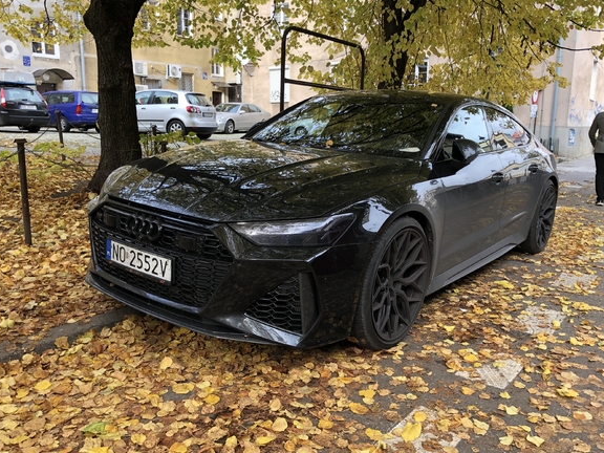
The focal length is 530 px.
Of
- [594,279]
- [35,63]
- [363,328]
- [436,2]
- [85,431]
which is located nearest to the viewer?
[85,431]

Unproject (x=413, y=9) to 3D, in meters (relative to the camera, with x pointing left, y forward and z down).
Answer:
(-1.65, 7.84, -3.20)

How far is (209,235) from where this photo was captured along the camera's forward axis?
261 centimetres

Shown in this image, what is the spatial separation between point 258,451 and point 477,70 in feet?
26.1

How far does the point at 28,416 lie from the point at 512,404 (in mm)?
2337

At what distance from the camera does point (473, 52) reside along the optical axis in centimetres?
865

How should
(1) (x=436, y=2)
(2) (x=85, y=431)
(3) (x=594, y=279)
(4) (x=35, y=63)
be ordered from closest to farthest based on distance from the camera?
(2) (x=85, y=431), (3) (x=594, y=279), (1) (x=436, y=2), (4) (x=35, y=63)

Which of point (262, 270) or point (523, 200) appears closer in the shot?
point (262, 270)

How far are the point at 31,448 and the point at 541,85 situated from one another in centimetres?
1144

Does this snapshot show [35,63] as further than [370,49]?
Yes

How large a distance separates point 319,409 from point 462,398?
75 cm

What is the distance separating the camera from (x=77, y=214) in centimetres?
595

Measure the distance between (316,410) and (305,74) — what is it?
288 inches

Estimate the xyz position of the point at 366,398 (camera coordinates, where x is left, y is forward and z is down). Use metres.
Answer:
(-0.33, 2.68, 0.87)

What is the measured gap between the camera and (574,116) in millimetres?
19301

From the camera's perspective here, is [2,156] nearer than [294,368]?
No

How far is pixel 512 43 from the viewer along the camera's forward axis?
29.8ft

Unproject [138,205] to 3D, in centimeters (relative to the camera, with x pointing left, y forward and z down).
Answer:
(89, 288, -12)

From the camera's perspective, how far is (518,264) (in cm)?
520

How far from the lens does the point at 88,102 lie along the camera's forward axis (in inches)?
780

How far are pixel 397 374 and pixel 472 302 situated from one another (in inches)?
56.0

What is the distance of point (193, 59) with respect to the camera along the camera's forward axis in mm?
31143

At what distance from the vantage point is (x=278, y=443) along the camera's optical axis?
7.55 feet
